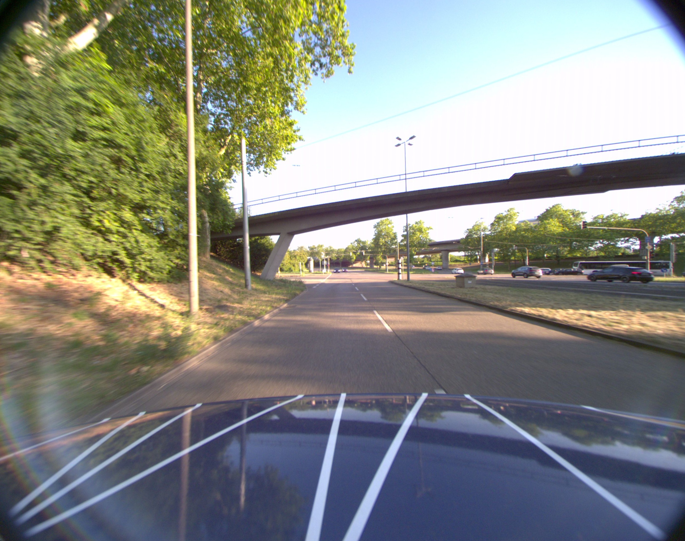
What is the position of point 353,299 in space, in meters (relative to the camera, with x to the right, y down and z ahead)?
(0.57, 1.50, 13.91)

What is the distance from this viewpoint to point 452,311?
30.2ft

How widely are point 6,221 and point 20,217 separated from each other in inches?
10.3

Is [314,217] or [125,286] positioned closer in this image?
[125,286]

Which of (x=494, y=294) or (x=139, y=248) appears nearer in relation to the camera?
(x=139, y=248)

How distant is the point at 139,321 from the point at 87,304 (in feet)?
3.45

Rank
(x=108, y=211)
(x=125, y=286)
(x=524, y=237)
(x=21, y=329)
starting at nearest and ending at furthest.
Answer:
(x=21, y=329)
(x=108, y=211)
(x=125, y=286)
(x=524, y=237)

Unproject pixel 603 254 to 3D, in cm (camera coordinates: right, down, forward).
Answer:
(6035, -424, 5582)

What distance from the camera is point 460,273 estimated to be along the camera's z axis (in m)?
56.7

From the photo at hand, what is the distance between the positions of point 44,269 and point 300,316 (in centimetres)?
700

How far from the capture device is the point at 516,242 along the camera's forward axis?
62.7m

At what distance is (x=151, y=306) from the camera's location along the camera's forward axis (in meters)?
7.08

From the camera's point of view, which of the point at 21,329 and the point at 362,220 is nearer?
the point at 21,329

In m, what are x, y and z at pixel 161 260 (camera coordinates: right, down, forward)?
(-6.32, -0.46, 8.32)

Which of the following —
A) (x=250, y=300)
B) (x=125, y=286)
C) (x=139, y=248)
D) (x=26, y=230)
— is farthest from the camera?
(x=250, y=300)

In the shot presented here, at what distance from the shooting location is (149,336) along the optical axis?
5476 mm

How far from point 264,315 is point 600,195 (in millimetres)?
20693

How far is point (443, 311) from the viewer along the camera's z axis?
927cm

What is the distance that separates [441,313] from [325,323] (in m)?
4.41

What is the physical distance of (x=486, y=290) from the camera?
1614 cm

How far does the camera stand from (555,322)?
6399 mm

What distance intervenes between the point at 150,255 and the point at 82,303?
2.51 metres

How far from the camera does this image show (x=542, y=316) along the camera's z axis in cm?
726
